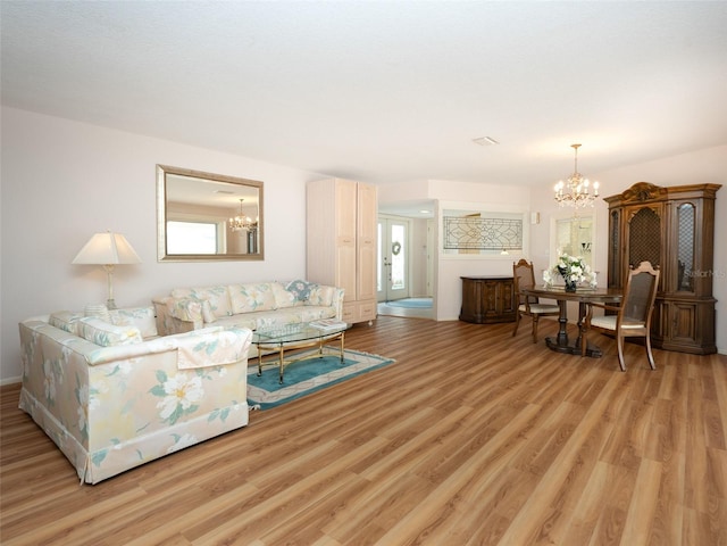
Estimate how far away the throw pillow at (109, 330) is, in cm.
213.7
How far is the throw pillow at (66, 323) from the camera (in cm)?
260.1
